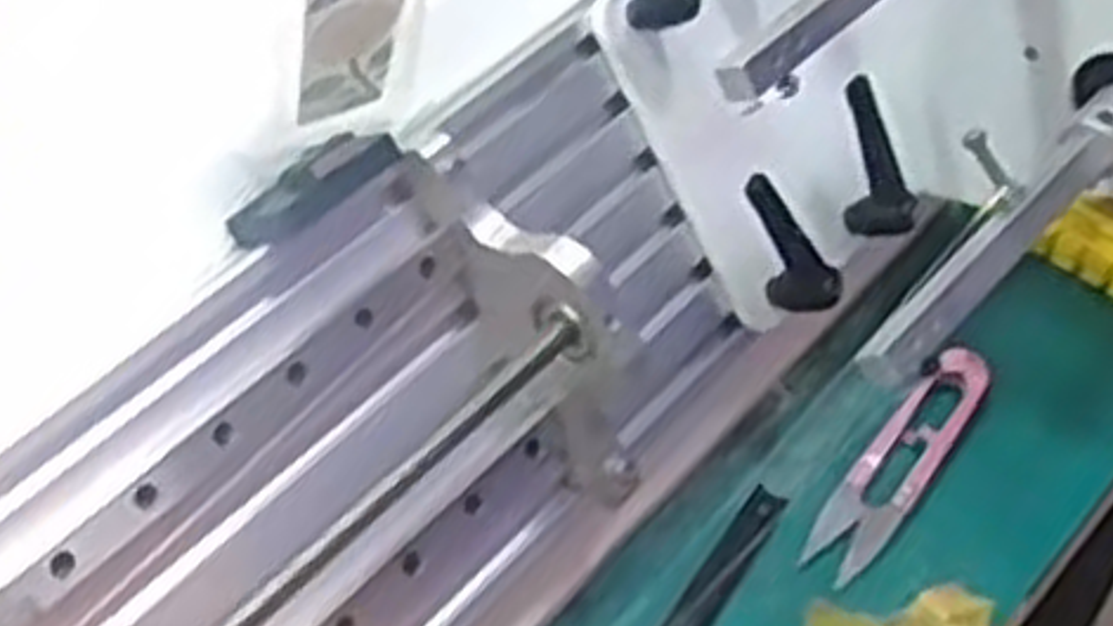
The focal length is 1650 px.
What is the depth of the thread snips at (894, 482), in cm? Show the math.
Edges: (988, 363), (832, 588)
Physical size ≈ 8.9 cm
Apparent size = √((988 - 832)² + (588 - 363)²) = 274 px
Distance from the camera = focal length × physical size / apparent size = 1650 × 8.9 / 274 = 53.6 cm
